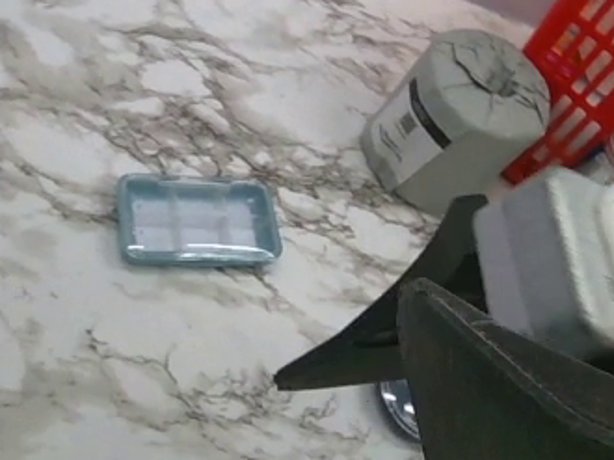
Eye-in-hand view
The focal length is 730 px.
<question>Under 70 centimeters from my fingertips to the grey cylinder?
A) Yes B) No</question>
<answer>A)</answer>
